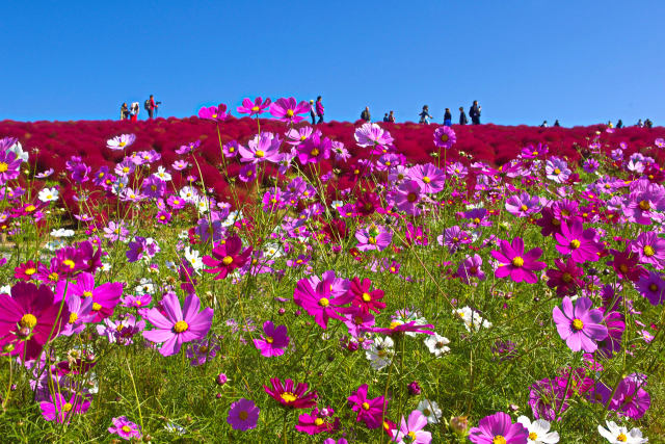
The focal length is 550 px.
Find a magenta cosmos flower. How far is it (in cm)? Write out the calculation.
Location: (178, 322)
Edges: (145, 338), (210, 308)
Apparent size = √((210 - 145)² + (338 - 308)²) = 72 px
Actual size ≈ 7.5 cm
Depth = focal length · actual size / apparent size = 550 · 7.5 / 72 = 57.3 cm
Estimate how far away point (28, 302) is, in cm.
48.7
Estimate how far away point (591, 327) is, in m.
0.642
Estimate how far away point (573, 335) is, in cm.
63.8
